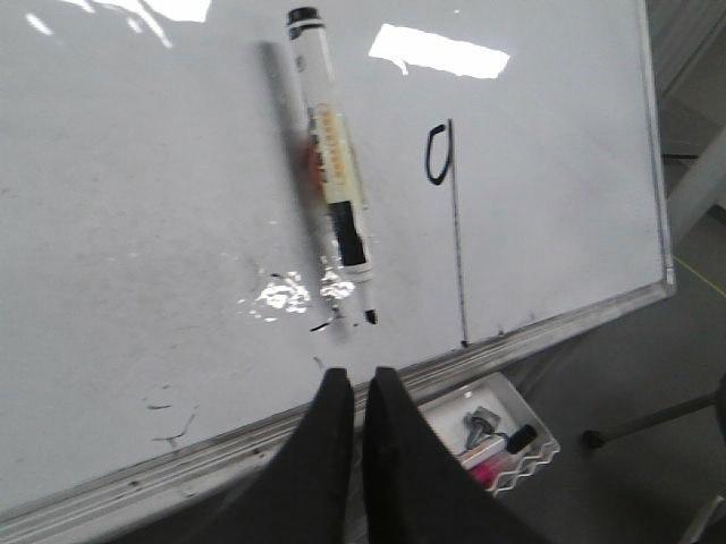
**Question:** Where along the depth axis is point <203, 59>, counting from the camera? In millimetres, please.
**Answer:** 215 millimetres.

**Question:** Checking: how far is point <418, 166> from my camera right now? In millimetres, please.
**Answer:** 308 millimetres.

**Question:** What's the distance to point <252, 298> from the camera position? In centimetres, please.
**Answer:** 22.9 centimetres.

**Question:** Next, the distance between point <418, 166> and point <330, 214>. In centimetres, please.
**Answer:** 8.7 centimetres.

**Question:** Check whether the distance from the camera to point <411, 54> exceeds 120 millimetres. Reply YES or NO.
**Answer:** YES.

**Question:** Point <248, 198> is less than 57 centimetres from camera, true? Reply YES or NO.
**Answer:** YES.

